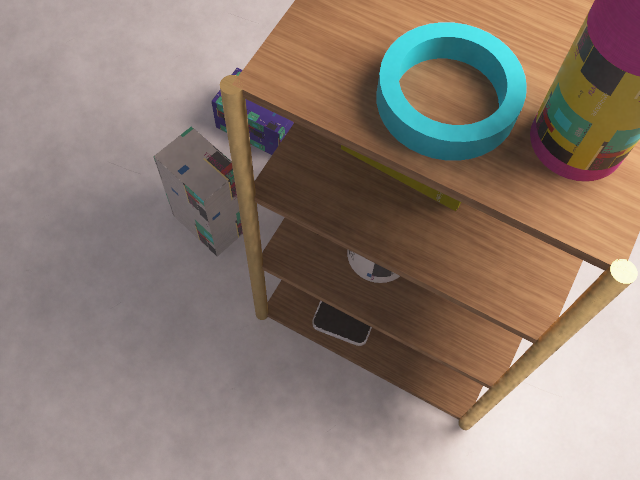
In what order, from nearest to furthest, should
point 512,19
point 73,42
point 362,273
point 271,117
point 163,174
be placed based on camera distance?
point 512,19, point 362,273, point 163,174, point 271,117, point 73,42

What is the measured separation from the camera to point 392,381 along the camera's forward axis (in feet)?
3.08

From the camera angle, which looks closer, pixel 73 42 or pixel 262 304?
pixel 262 304

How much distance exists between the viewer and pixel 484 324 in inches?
31.56

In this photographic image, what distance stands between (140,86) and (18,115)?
18.7cm

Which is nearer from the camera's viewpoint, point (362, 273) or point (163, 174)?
point (362, 273)

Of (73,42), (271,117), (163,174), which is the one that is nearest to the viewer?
(163,174)

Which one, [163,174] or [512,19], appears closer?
[512,19]

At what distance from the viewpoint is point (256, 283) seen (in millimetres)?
859

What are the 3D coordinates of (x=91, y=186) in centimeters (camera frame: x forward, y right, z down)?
(105.8, -33.2, -7.8)

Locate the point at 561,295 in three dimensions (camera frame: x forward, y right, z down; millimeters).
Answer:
(643, 213, 49)

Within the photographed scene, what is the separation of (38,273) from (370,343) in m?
0.46

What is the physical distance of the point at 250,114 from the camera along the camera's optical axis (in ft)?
3.40

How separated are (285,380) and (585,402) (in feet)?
1.28

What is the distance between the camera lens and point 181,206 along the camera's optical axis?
0.97 metres

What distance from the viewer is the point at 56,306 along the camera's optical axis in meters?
0.98

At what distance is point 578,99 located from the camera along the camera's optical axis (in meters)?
0.44

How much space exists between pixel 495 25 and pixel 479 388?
20.55 inches

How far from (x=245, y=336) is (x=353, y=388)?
6.22 inches

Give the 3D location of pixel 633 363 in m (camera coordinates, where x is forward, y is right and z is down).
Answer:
(0.967, 0.416, 0.164)

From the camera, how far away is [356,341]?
3.118 ft

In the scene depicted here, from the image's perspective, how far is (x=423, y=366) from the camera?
3.107 ft

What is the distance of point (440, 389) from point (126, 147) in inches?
22.57
